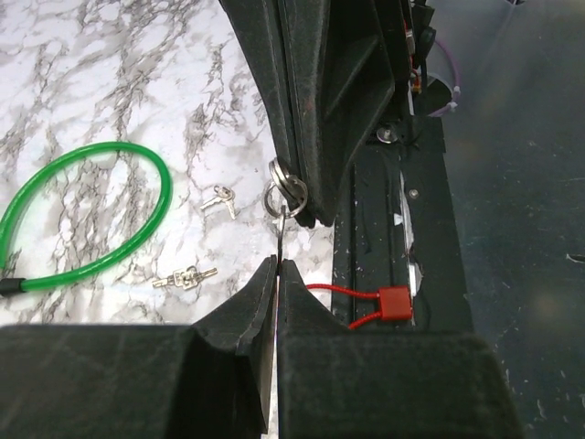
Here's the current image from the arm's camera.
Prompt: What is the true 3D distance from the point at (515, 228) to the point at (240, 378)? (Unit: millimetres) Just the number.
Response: 469

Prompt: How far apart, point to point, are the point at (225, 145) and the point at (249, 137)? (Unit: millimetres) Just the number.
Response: 36

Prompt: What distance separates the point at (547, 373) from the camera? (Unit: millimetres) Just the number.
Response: 353

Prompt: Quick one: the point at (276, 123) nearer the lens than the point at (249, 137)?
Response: yes

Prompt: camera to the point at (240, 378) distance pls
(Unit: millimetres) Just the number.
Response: 52

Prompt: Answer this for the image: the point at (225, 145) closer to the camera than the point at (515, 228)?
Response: no

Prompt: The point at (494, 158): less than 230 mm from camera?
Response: no

